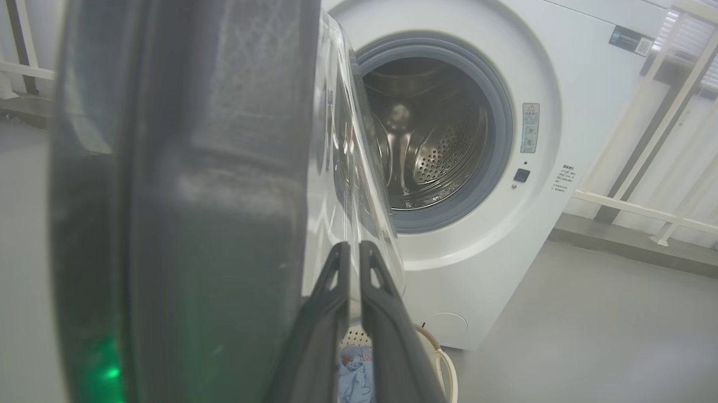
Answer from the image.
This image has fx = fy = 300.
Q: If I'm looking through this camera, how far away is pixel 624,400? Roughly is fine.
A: about 65 centimetres
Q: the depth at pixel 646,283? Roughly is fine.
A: about 111 centimetres
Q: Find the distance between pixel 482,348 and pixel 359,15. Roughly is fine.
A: about 74 centimetres
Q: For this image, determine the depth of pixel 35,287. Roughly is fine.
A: about 62 centimetres
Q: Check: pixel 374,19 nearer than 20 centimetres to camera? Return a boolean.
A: false
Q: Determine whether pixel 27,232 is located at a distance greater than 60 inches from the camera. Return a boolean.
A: false
